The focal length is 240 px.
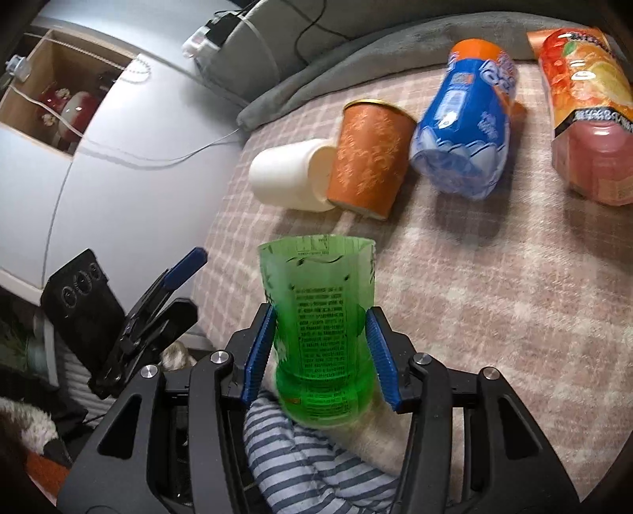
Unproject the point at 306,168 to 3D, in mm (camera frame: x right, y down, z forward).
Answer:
(-9, -69, 198)

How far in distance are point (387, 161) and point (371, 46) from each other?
0.209 metres

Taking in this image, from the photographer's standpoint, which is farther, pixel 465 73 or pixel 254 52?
pixel 254 52

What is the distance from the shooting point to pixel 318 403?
0.108m

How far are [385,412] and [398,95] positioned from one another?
0.316 meters

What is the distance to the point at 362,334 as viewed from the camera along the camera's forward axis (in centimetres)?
11.4

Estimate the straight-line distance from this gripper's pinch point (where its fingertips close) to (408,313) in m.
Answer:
0.070

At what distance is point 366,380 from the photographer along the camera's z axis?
11.7 centimetres

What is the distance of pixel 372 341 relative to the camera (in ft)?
0.327

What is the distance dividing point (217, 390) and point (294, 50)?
1.477ft

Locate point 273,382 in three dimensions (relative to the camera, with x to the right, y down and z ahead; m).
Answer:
(-0.047, 0.141, 0.230)

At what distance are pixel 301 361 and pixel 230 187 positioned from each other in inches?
18.24

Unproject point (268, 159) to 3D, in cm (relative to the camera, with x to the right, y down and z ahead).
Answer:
(-5.1, -9.3, 23.4)

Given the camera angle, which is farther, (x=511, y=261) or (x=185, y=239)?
(x=185, y=239)

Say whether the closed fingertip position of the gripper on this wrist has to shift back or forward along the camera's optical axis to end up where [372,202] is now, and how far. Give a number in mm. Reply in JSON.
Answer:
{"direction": "forward", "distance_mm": 40}

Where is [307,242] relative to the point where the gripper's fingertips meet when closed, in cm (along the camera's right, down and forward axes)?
(-0.7, -4.1, 1.8)

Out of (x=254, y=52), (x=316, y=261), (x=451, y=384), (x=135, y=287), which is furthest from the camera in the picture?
(x=135, y=287)

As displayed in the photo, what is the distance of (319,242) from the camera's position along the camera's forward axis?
0.149m

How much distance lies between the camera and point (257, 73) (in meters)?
0.391

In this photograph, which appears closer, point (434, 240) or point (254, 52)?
point (434, 240)

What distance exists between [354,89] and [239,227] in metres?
0.281

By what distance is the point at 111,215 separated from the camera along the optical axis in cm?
39.6

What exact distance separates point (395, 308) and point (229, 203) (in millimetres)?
401

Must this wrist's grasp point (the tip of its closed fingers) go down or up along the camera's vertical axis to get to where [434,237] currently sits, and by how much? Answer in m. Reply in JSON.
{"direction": "up", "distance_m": 0.046}

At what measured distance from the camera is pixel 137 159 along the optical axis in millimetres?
413

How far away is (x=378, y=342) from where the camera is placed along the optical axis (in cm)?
9.2

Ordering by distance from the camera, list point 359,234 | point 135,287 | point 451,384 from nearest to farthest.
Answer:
point 451,384 → point 359,234 → point 135,287
